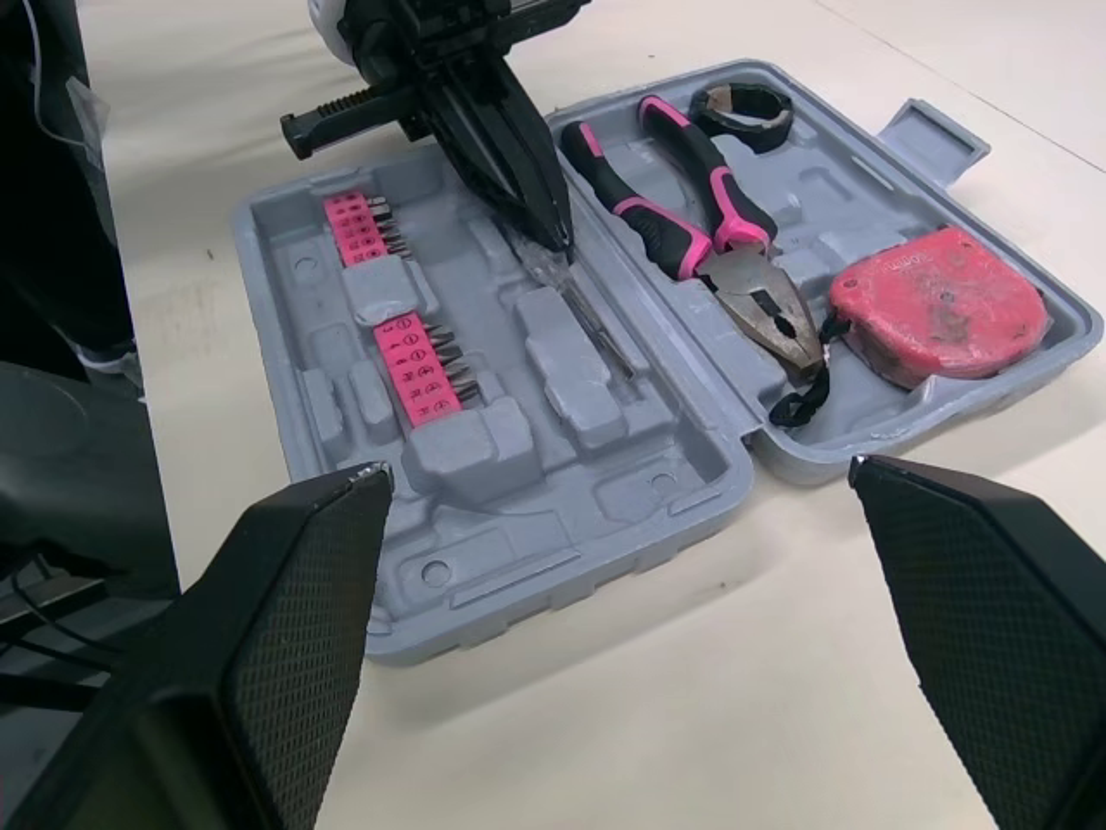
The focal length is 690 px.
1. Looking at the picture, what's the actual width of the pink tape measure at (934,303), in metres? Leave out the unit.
0.063
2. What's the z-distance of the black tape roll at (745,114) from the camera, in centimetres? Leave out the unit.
31.7
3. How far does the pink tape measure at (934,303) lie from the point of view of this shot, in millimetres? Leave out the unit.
229
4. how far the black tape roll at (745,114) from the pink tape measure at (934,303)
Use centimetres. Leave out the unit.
14.1
